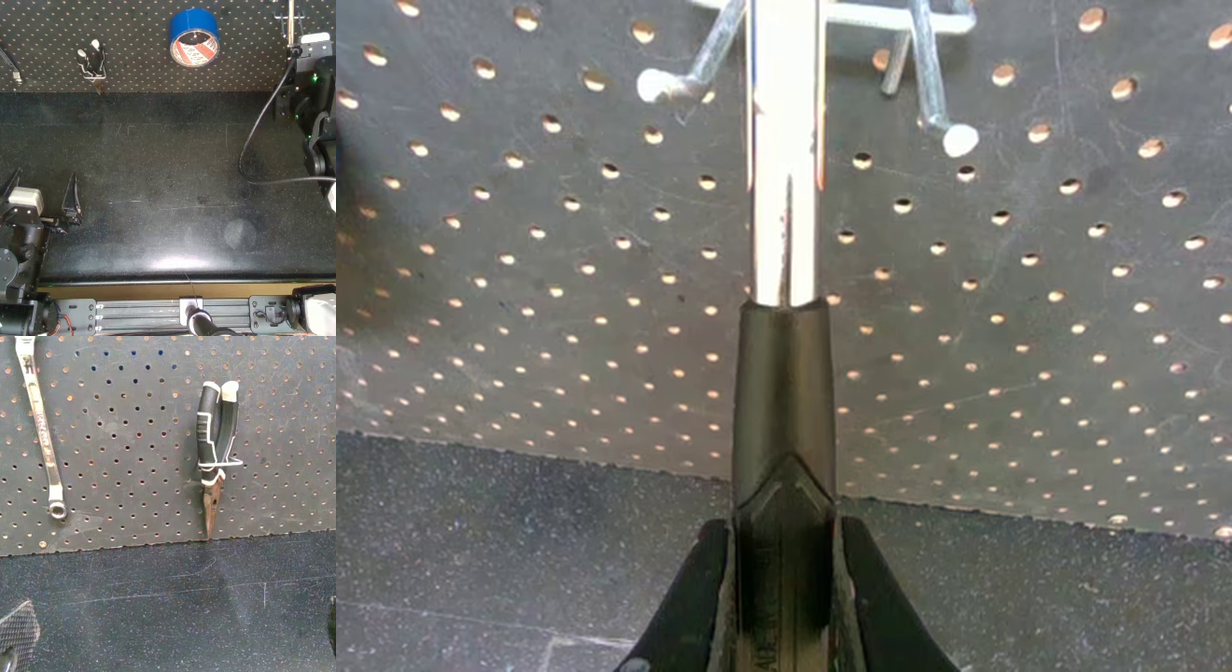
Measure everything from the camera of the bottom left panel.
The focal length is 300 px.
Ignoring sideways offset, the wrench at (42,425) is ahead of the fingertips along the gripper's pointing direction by 0.214 meters.
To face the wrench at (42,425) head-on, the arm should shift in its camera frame up.
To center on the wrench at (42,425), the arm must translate left.
